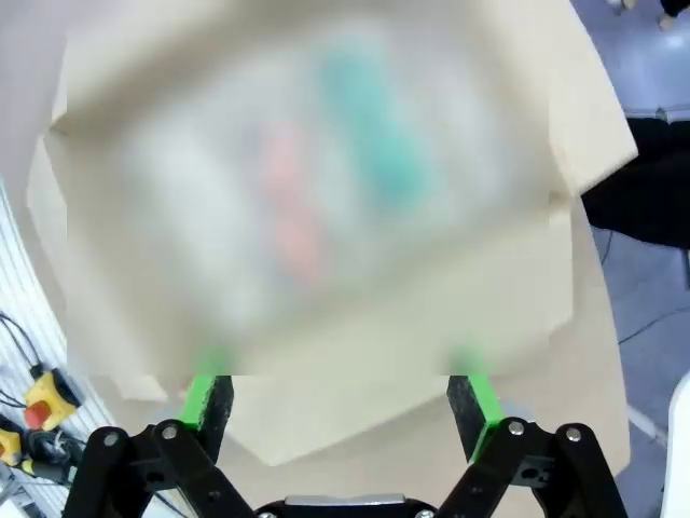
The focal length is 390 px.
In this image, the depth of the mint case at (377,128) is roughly 34.2 centimetres.
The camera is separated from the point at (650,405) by 136.5 centimetres.
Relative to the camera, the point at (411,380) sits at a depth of 32.5 centimetres.
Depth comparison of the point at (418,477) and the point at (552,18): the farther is the point at (418,477).
